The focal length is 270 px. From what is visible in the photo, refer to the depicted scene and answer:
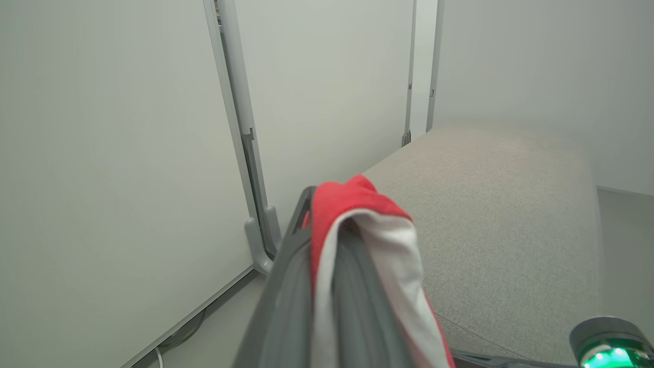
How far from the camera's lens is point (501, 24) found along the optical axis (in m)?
1.06

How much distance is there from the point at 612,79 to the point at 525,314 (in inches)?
46.21

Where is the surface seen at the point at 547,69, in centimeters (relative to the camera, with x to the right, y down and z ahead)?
(91.4, -47.3, 103.6)

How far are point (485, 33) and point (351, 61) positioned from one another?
64.8cm

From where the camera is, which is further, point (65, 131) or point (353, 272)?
point (65, 131)

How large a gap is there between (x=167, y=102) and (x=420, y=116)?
1.28 m

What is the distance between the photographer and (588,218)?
512 millimetres

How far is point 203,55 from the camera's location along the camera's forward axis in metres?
0.58

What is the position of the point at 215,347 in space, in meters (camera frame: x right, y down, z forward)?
(-0.294, 0.434, 0.700)

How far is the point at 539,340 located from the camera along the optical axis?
31.9 cm

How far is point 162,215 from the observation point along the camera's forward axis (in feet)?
1.94

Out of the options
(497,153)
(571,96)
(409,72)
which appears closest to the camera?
(497,153)

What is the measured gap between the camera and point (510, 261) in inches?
16.18

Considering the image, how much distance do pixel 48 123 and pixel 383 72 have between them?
115.0 centimetres

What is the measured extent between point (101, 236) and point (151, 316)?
0.24 meters

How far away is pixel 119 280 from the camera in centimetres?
54.8

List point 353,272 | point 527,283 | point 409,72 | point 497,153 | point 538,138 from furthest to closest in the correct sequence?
1. point 409,72
2. point 538,138
3. point 497,153
4. point 527,283
5. point 353,272

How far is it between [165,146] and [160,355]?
547 mm

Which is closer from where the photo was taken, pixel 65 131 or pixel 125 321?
pixel 65 131

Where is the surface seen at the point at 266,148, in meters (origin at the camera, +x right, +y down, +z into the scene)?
(-0.178, -0.107, 0.783)

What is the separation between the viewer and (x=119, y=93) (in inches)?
18.61

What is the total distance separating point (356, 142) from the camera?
117.5 cm

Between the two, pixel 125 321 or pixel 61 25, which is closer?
pixel 61 25
